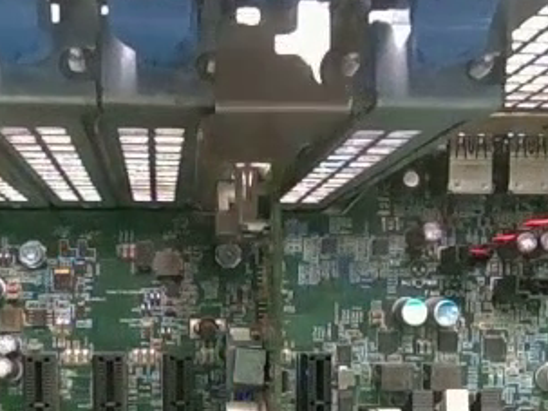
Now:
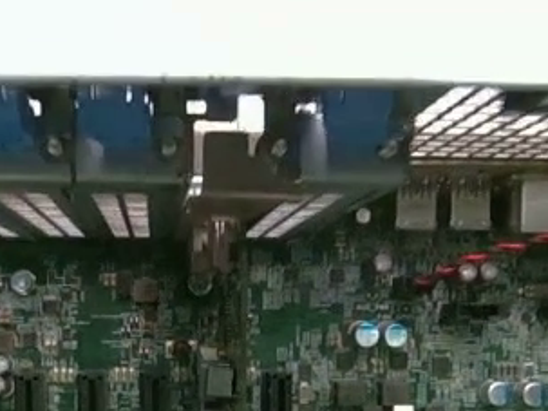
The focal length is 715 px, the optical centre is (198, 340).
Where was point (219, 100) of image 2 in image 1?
[277, 2]
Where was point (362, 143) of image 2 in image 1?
[451, 60]
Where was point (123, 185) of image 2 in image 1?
[158, 112]
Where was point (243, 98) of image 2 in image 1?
[304, 7]
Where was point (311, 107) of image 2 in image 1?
[389, 16]
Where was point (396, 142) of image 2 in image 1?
[492, 57]
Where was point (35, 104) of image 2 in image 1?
[53, 7]
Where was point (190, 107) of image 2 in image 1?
[241, 16]
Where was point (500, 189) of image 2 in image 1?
out of view
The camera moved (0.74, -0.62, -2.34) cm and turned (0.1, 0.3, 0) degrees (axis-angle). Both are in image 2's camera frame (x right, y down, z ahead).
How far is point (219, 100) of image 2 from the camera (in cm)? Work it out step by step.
Same point in image 1: (277, 2)
Lens distortion: small
Corrected for the turn = (277, 2) rotated by (-0.1, -0.3, 0) degrees = (273, 4)
Shift in y = 4 − 100 = -96 px
Pixels from centre = 4 − 340 = -336 px
Depth = (focal length × move down − pixels from centre × move ahead) / shift = (715 × (-0.62) − (-336) × (-2.34)) / (-96) = (-443.3 − 786.24) / (-96) = -1229.54 / (-96) = 12.8 cm
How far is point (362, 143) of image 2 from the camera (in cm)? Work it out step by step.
Same point in image 1: (451, 60)
Lens distortion: small
Corrected for the turn = (451, 60) rotated by (-0.1, -0.3, 0) degrees = (447, 62)
Shift in x = 447 − 362 = 85 px
Pixels from centre = 447 − 198 = 249 px
Depth = (focal length × move right − pixels from centre × move ahead) / shift = (715 × 0.74 − 249 × (-2.34)) / 85 = (529.1 − (-582.66)) / 85 = 1111.76 / 85 = 13.1 cm
